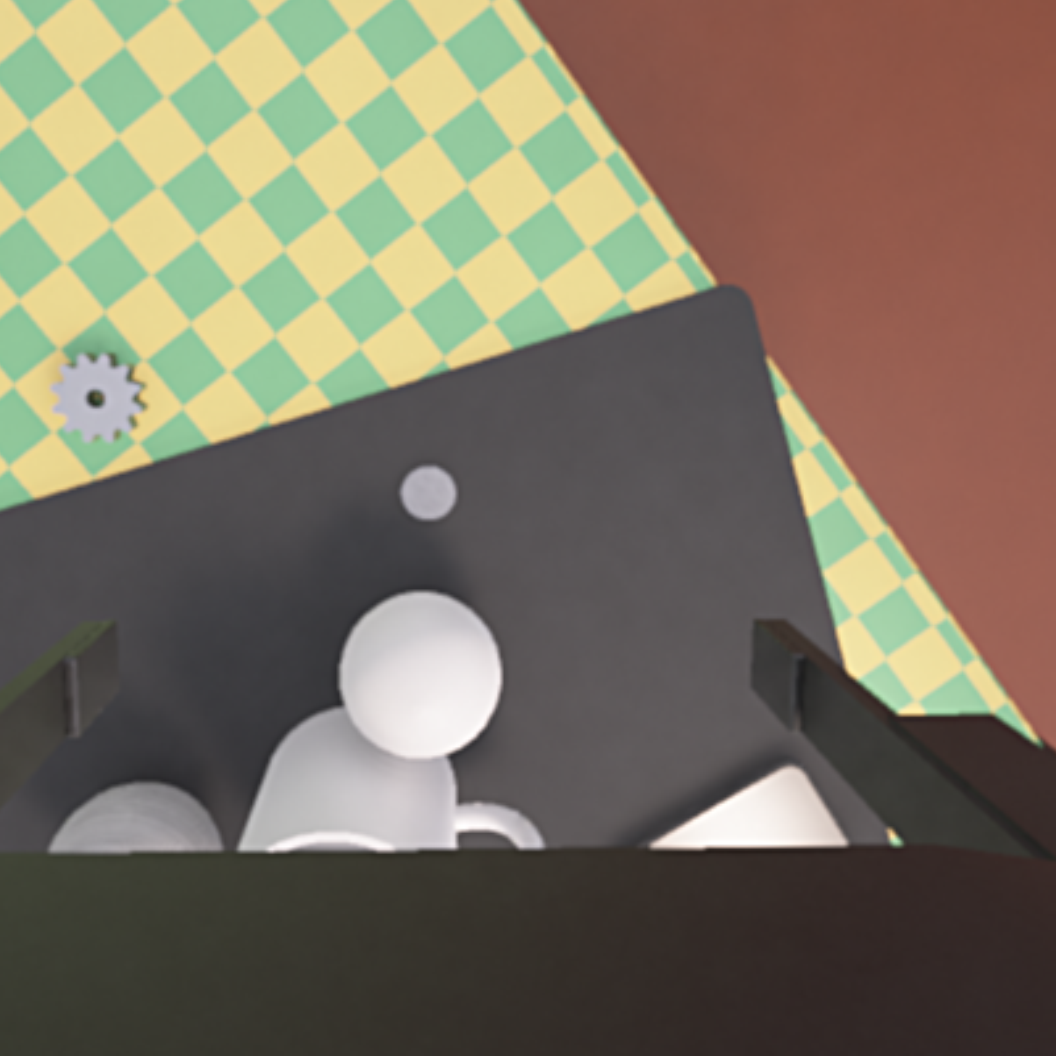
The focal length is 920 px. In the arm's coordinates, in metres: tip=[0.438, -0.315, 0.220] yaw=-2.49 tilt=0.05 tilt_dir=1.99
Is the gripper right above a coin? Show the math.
Coin: pixel (427, 493)
Spot straight below the gripper: (444, 427)
Offset right in the picture: about -0.007 m
Offset up in the picture: about -0.030 m
Picture right, in the arm's axes = (cos(yaw), sin(yaw)) = (cos(-2.49), sin(-2.49)) = (-0.795, -0.606)
Picture up, in the arm's axes = (-sin(yaw), cos(yaw)) = (0.606, -0.795)
Move = offset right * picture right + offset up * picture up = -0.007 * (-0.795, -0.606) + (-0.030) * (0.606, -0.795) = (-0.013, 0.028) m
Goal = tip + move = (0.438, -0.315) + (-0.013, 0.028) = (0.425, -0.287) m
Length of the move = sqrt((-0.013)^2 + 0.028^2) = 0.031 m
Lined up (within 0.02 m)? 0.031 >= 0.02, so no
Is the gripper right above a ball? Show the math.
Ball: pixel (420, 675)
Spot straight below the gripper: (444, 427)
Offset right in the picture: about -0.009 m
Offset up in the picture: about -0.086 m
Picture right, in the arm's axes = (cos(yaw), sin(yaw)) = (cos(-2.49), sin(-2.49)) = (-0.795, -0.606)
Picture up, in the arm's axes = (-sin(yaw), cos(yaw)) = (0.606, -0.795)
Move = offset right * picture right + offset up * picture up = -0.009 * (-0.795, -0.606) + (-0.086) * (0.606, -0.795) = (-0.045, 0.074) m
Goal = tip + move = (0.438, -0.315) + (-0.045, 0.074) = (0.393, -0.241) m
Length of the move = sqrt((-0.045)^2 + 0.074^2) = 0.087 m
Lined up (within 0.02 m)? 0.087 >= 0.02, so no
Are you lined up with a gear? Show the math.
Gear: pixel (85, 401)
Spot straight below the gripper: (444, 427)
Offset right in the picture: about -0.154 m
Offset up in the picture: about 0.011 m
Picture right, in the arm's axes = (cos(yaw), sin(yaw)) = (cos(-2.49), sin(-2.49)) = (-0.795, -0.606)
Picture up, in the arm's axes = (-sin(yaw), cos(yaw)) = (0.606, -0.795)
Move = offset right * picture right + offset up * picture up = -0.154 * (-0.795, -0.606) + 0.011 * (0.606, -0.795) = (0.129, 0.085) m
Goal = tip + move = (0.438, -0.315) + (0.129, 0.085) = (0.567, -0.230) m
Length of the move = sqrt(0.129^2 + 0.085^2) = 0.154 m
Lined up (within 0.02 m)? 0.154 >= 0.02, so no
